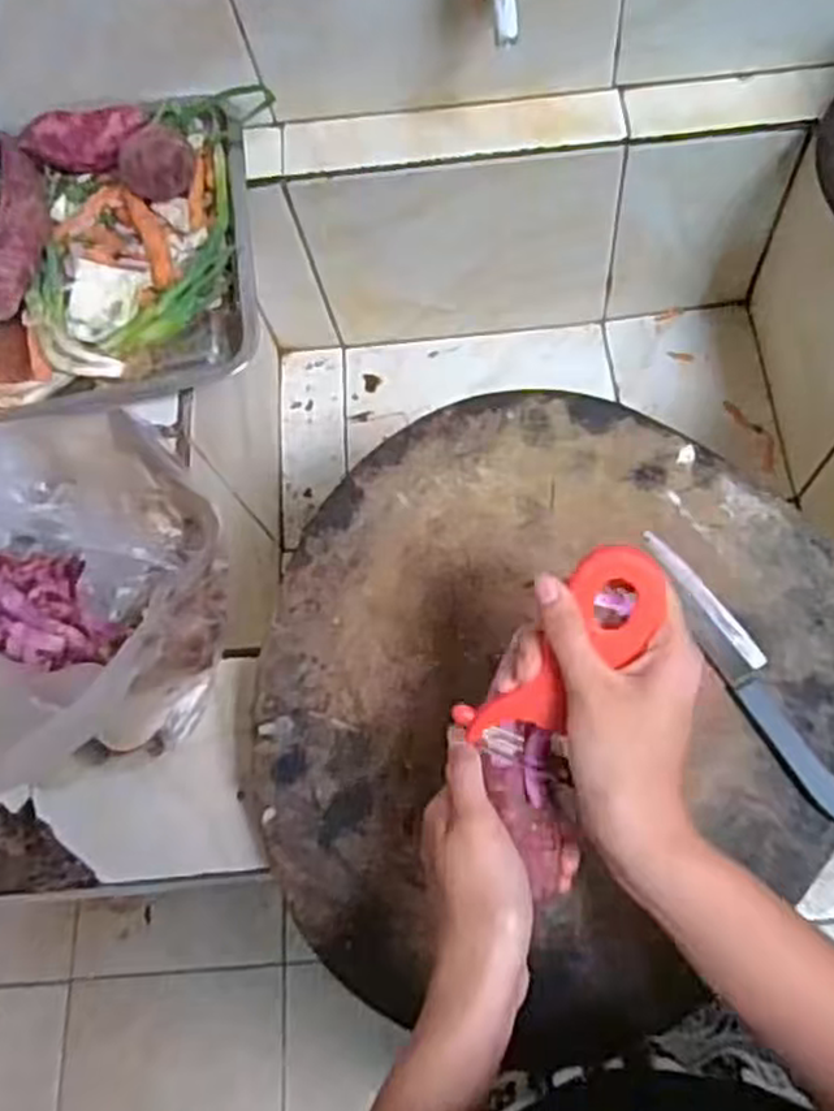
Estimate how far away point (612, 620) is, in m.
0.372
